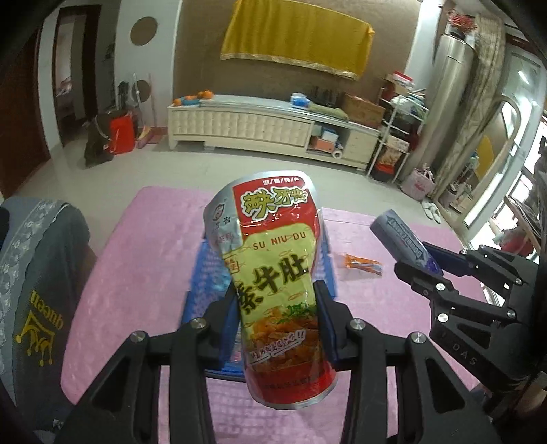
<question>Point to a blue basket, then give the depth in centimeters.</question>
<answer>(202,283), 23.1 centimeters</answer>
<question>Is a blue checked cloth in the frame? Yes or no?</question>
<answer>No</answer>
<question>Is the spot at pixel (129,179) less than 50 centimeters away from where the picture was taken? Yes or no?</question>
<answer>No</answer>
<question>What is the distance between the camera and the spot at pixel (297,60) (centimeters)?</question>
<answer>Roughly 119.1 centimeters</answer>
